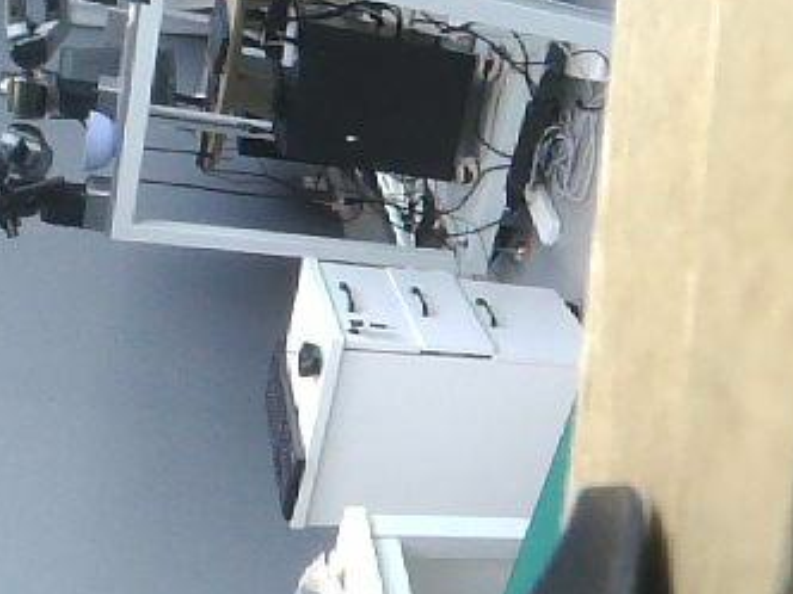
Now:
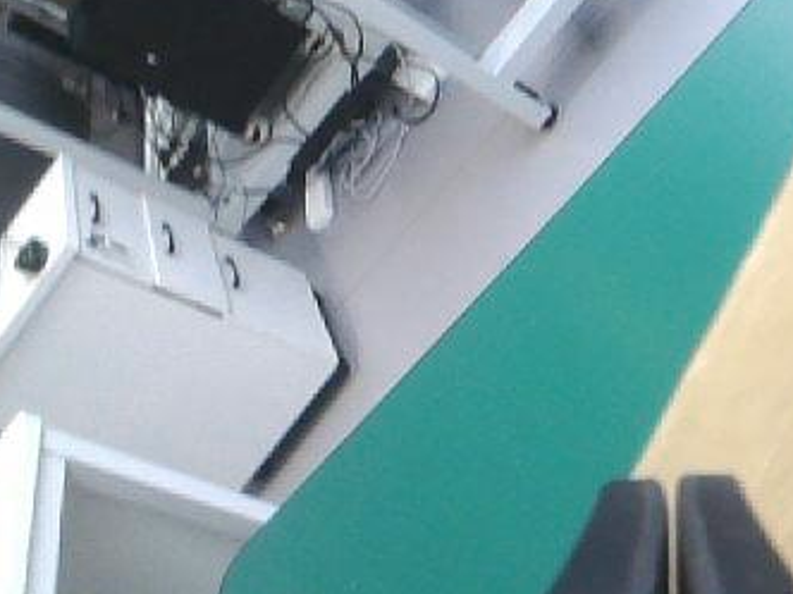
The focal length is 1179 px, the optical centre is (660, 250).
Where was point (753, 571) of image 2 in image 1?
on the gripper
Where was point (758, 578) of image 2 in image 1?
on the gripper
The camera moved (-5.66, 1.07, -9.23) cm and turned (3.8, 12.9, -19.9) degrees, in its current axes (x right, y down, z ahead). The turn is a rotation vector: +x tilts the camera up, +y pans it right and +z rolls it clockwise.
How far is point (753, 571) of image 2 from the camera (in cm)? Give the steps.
In image 1: it moves with the camera, so can't triangulate
Estimated depth: about 9.5 cm
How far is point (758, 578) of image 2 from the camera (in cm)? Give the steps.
In image 1: it moves with the camera, so can't triangulate
Estimated depth: about 9.4 cm
